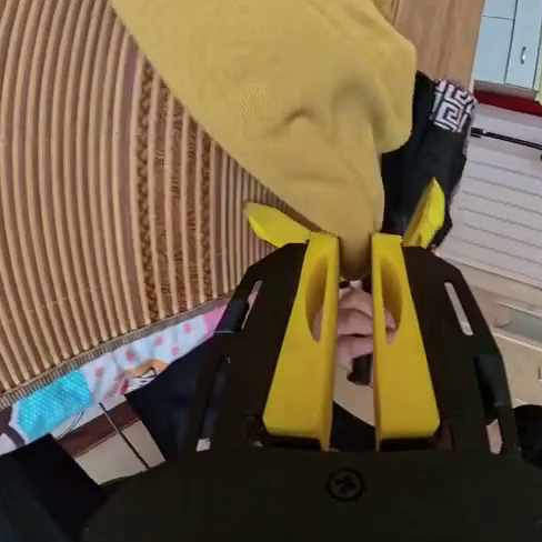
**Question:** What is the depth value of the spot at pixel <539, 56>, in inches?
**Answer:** 39.1 in

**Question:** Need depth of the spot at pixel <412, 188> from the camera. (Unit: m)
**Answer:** 0.468 m

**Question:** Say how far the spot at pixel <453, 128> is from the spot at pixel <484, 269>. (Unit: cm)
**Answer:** 220.2 cm

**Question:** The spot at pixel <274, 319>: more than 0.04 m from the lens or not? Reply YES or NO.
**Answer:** YES

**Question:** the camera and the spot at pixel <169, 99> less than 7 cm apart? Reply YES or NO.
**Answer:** NO

